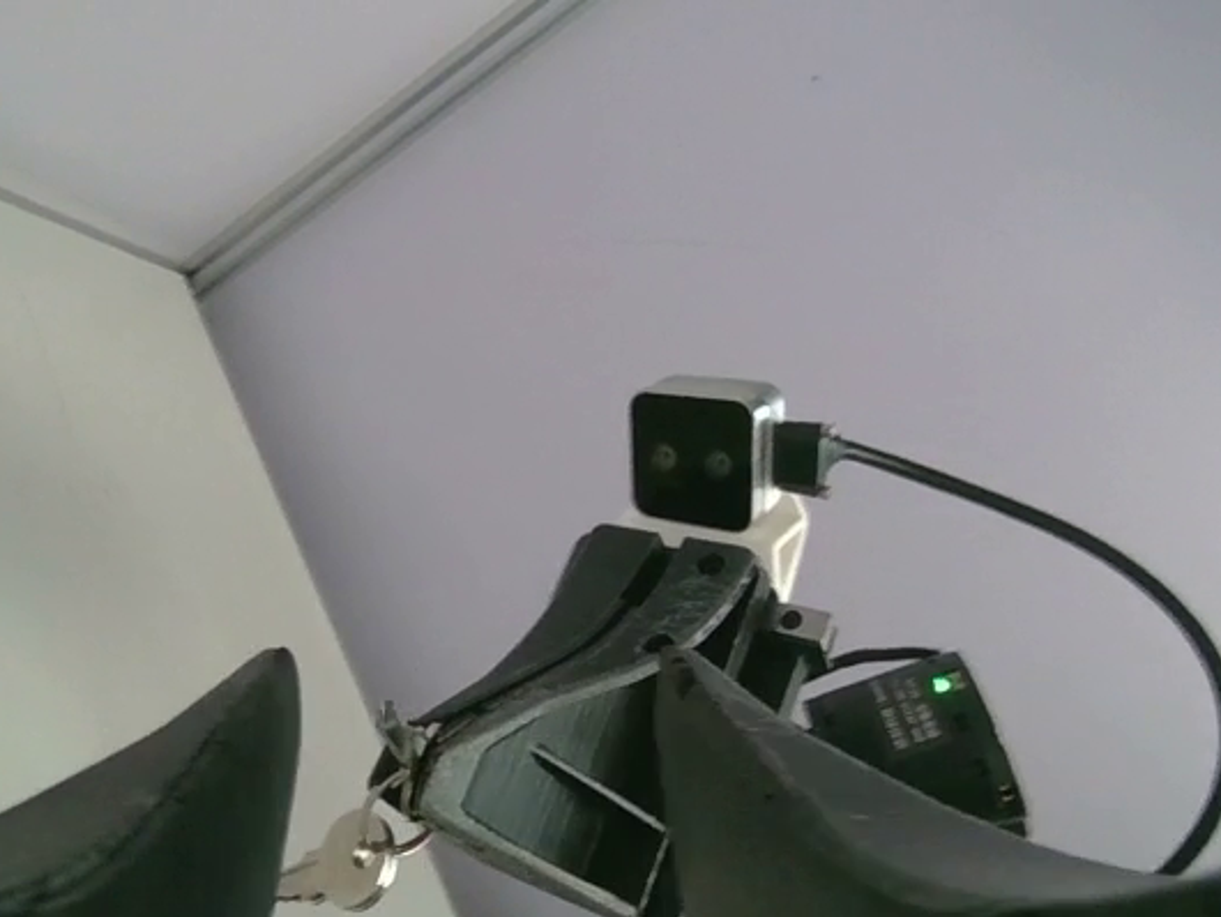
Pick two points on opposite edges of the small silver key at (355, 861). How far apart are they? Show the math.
Real size ≈ 2.2 cm
Edges: (314, 902), (390, 829)
Size in pixels = √((390 - 314)² + (902 - 829)²) = 105 px
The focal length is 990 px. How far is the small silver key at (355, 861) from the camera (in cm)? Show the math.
Depth = focal length × real size / size in pixels = 990 × 2.2 / 105 = 20.7 cm
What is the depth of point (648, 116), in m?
0.835
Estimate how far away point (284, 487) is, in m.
0.949
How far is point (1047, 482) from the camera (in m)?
0.721
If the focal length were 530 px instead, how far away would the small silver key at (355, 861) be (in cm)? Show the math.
Depth = focal length × real size / size in pixels = 530 × 2.2 / 105 = 11.1 cm
